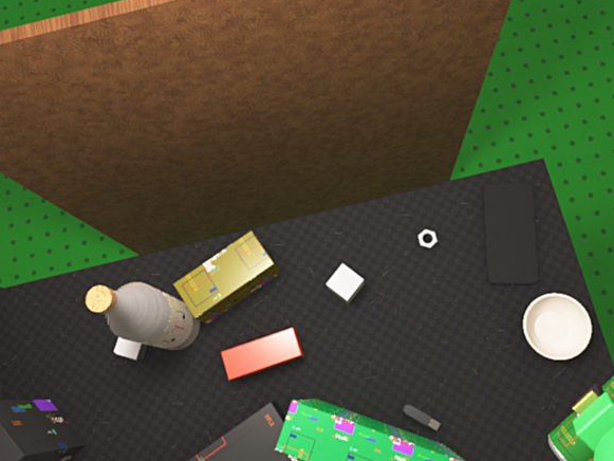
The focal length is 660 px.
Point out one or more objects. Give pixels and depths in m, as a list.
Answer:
- plug (421, 417): 0.961 m
- block (262, 354): 0.979 m
- bottle (145, 315): 0.832 m
- box (226, 278): 0.975 m

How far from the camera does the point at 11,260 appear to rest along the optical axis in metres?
2.038

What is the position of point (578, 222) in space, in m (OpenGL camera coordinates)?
(0.781, 0.023, -1.890)

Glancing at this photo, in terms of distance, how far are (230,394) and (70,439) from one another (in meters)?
0.242

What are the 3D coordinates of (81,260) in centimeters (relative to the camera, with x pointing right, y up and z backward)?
(-68.4, -9.2, -201.5)

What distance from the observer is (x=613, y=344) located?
180.1 centimetres

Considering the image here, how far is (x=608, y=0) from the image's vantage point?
2047 millimetres

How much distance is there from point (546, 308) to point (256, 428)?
18.23 inches

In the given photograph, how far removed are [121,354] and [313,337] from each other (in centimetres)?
30.1

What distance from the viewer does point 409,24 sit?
1056mm

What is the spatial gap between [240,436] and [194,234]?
1028mm

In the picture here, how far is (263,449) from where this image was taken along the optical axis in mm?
932

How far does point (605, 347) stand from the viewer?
3.182 ft

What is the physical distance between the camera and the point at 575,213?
6.227 ft

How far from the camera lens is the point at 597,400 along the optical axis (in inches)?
21.60
